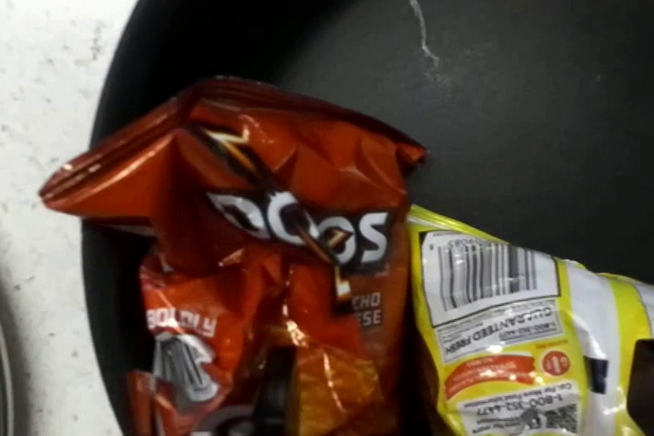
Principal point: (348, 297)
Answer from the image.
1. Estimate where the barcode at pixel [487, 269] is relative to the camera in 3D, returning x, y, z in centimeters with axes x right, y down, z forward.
4.5, -0.9, 20.0
